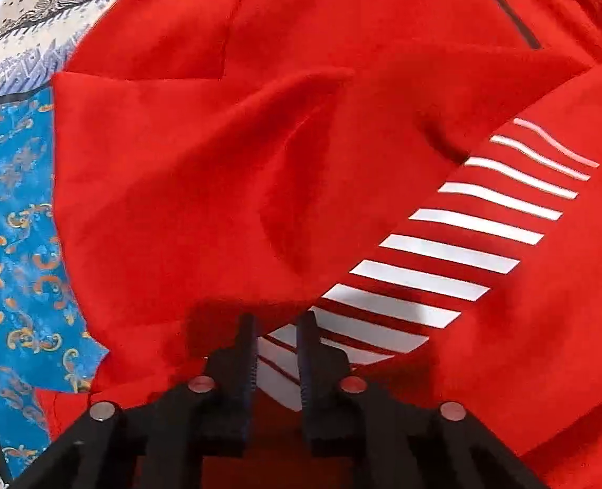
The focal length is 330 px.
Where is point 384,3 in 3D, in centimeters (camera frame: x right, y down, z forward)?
(4.5, -12.1, 12.7)

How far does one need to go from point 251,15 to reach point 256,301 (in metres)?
0.135

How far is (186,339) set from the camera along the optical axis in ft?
0.395

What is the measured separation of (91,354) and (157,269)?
6.6cm

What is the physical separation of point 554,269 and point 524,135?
0.165 feet

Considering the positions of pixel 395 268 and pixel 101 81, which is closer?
pixel 395 268

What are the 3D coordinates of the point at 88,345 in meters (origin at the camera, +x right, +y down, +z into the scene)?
(-0.108, 0.053, 0.135)

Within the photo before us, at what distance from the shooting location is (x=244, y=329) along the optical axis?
0.102 m

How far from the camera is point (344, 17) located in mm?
131

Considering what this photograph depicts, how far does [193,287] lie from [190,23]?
133mm

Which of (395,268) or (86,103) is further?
(86,103)

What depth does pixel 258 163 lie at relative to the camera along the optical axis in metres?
0.138

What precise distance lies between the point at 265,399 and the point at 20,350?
0.129 m

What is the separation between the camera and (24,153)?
0.137m

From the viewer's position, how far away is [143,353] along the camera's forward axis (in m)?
0.115

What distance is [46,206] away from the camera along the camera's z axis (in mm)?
138

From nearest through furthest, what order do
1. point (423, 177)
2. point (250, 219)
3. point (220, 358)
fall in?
point (220, 358) → point (423, 177) → point (250, 219)

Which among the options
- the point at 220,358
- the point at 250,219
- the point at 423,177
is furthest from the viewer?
the point at 250,219

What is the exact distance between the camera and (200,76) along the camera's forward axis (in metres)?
0.140

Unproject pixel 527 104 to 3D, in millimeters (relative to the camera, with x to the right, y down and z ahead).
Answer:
(93, -56, 99)

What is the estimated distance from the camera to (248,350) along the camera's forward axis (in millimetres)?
92

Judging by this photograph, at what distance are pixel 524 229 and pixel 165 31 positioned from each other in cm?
18.9
